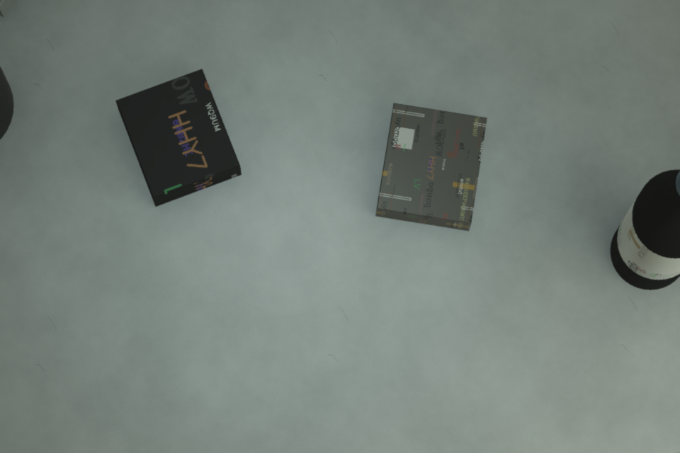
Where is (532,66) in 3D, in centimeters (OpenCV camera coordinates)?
(15.1, -12.6, 168.0)

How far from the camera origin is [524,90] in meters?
1.676

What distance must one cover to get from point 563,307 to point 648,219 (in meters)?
0.160

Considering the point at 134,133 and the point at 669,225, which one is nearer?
the point at 669,225

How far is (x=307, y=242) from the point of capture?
164.6cm

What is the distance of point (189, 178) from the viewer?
5.338 ft

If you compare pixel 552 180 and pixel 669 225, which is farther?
pixel 552 180

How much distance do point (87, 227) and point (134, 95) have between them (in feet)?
0.354

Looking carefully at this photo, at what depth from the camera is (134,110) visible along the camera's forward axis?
163.9 cm

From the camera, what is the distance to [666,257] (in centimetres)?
152.8

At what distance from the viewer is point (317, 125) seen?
5.469ft

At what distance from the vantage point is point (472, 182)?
1.632m

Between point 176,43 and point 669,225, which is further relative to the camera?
point 176,43

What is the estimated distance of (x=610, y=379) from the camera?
1.625 meters

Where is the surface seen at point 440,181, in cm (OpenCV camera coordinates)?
(7.7, -3.4, 163.2)

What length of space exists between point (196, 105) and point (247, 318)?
0.168 m

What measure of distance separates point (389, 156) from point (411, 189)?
0.099 feet
